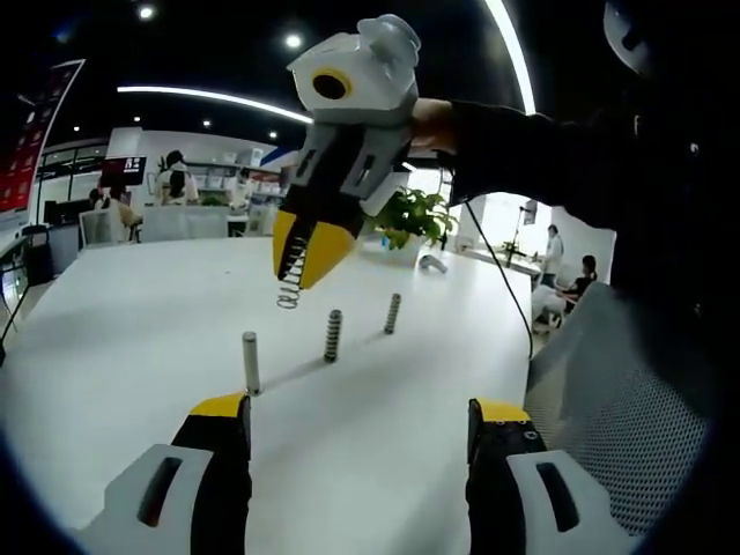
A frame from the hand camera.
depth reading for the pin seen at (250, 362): 17.4 cm.
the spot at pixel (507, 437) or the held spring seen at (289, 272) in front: The spot at pixel (507, 437).
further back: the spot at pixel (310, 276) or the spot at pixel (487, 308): The spot at pixel (487, 308).
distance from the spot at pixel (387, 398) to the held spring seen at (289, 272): 14.6 cm.
